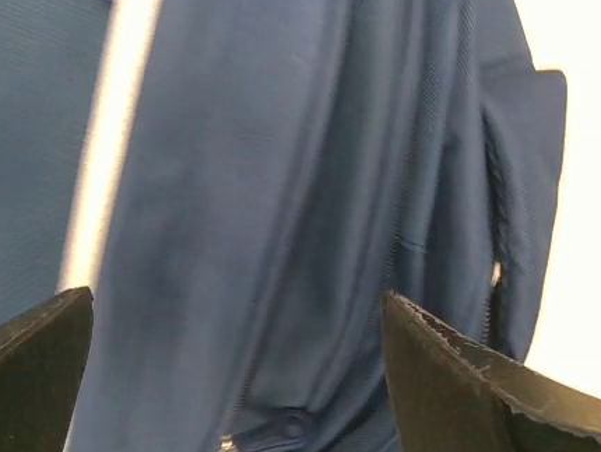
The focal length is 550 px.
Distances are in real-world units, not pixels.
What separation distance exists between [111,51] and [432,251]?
11.8cm

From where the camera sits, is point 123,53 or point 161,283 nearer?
point 123,53

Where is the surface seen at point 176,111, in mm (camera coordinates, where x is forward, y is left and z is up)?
(153, 35, 33)

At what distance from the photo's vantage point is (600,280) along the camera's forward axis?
9.29 inches

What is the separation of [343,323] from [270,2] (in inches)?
4.25

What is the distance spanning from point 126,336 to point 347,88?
0.106 meters

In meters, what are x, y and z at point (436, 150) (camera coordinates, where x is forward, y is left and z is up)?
(0.171, -0.042, 0.023)

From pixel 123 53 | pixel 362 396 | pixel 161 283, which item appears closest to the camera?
pixel 123 53

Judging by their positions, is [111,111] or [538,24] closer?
[111,111]

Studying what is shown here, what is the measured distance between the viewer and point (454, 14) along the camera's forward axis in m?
0.170

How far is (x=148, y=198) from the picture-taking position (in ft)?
0.523

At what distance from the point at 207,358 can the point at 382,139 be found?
3.53 inches

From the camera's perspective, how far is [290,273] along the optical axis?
183 millimetres

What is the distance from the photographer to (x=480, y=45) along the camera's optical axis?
0.575 feet

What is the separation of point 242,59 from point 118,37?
0.116ft

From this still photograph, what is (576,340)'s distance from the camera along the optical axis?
9.47 inches

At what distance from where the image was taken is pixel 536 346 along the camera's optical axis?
0.790 ft

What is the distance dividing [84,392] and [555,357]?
0.193 metres

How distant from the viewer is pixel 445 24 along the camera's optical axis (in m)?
0.171

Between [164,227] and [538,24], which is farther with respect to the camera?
[538,24]

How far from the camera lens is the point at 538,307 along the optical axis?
18.1cm

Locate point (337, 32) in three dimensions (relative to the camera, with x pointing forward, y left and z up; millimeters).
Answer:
(154, -10, 55)

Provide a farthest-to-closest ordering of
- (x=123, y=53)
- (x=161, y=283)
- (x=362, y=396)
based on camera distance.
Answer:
1. (x=362, y=396)
2. (x=161, y=283)
3. (x=123, y=53)
